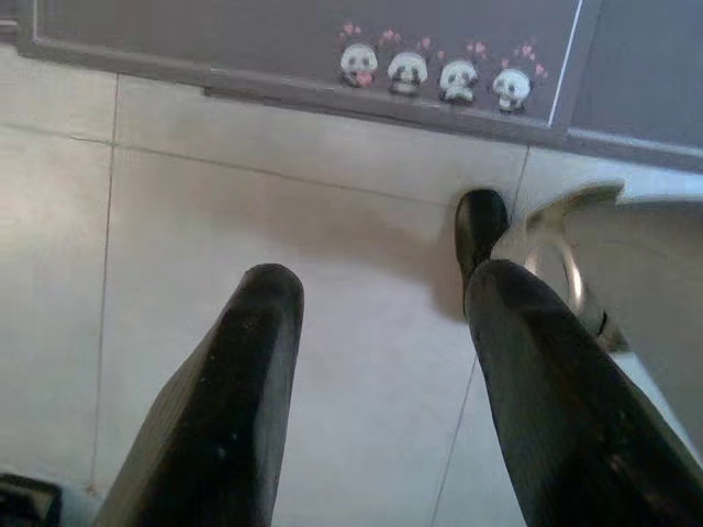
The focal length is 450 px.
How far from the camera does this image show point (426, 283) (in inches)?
25.67

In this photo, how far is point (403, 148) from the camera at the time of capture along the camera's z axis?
620 millimetres

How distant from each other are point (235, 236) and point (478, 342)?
0.59 meters

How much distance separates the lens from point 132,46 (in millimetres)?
626

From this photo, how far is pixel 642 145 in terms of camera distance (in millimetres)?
591

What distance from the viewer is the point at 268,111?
0.62m

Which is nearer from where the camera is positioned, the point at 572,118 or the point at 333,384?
the point at 572,118

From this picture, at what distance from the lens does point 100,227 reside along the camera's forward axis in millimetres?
667

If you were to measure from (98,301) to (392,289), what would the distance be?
1.497ft

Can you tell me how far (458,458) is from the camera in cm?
69.2

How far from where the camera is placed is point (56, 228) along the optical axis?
2.196 ft

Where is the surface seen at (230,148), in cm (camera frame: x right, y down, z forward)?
(-17.8, -16.1, 63.4)

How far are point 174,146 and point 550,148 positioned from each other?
525mm

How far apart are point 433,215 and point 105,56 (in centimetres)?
51.6

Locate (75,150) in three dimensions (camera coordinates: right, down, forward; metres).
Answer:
(-0.409, -0.162, 0.647)

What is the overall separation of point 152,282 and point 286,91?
34.8cm

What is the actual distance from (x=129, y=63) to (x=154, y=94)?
0.06 metres

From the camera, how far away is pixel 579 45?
57.8 centimetres

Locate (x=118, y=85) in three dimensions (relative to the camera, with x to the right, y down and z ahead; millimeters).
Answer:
(-340, -254, 635)
